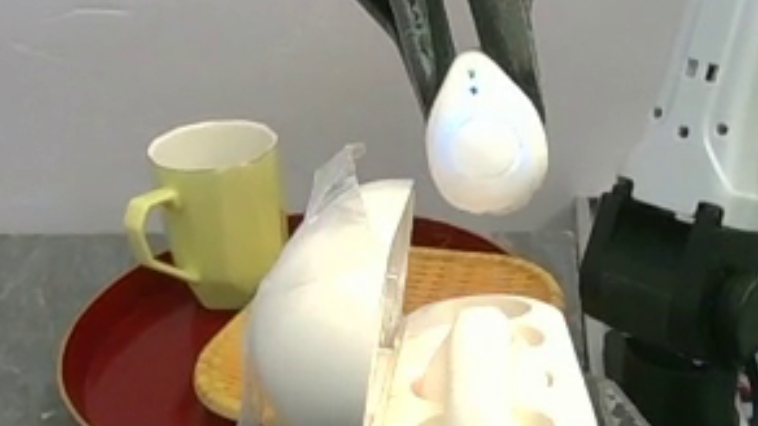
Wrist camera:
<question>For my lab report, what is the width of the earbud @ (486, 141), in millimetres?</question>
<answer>I'd estimate 15 millimetres.</answer>
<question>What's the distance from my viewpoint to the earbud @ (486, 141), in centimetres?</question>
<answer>The camera is 12.9 centimetres from the earbud @ (486, 141).</answer>
